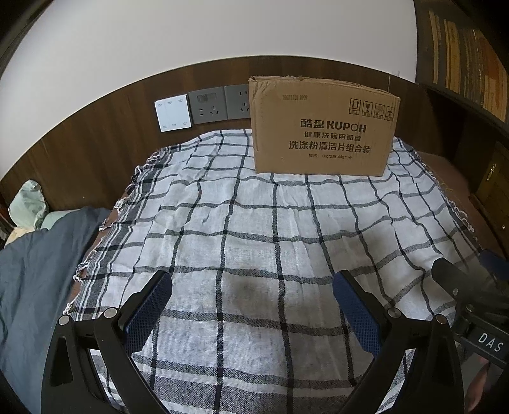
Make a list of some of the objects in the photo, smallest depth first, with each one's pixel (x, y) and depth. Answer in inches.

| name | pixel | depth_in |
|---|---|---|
| black white checkered cloth | [252, 321] | 6.1 |
| cardboard box | [300, 125] | 9.6 |
| gray power socket | [237, 97] | 15.1 |
| gray power socket | [208, 105] | 15.5 |
| white switch panel | [173, 113] | 15.7 |

